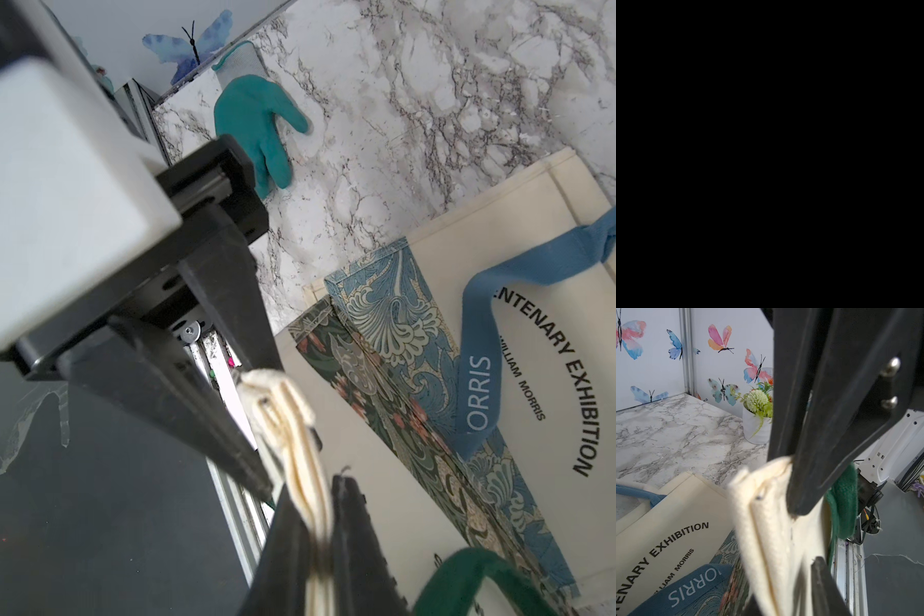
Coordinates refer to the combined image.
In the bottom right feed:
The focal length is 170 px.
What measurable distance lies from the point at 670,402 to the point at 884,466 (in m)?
0.76

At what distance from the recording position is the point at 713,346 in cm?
72.2

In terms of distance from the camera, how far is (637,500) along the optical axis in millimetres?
399

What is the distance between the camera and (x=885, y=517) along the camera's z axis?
0.51 metres

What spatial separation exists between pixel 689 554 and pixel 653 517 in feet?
0.33

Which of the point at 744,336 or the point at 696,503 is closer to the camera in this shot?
the point at 696,503

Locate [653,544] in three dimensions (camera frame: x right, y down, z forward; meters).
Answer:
(-0.195, 0.133, 0.325)

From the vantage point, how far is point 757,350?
2.186 ft

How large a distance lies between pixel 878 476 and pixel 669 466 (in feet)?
1.70

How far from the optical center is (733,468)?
53.2 centimetres

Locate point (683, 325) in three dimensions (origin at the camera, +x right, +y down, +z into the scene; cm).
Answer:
(-31.3, -47.5, 70.4)

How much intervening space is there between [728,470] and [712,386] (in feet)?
1.50

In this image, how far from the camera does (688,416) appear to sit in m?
0.68

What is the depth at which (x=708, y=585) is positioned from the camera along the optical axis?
284 millimetres

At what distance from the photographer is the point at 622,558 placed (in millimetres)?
301

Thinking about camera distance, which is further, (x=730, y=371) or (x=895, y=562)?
(x=730, y=371)

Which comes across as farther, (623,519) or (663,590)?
(623,519)

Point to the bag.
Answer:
(666, 534)
